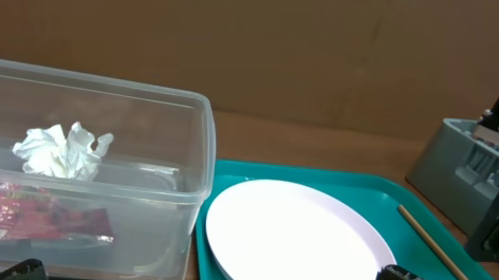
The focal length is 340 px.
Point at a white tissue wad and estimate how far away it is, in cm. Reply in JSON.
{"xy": [58, 156], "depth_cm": 32.6}
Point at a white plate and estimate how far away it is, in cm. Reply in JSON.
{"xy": [300, 252], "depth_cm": 33.8}
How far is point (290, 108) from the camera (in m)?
0.627
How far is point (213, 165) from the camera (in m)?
0.254
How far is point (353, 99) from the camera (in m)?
0.625
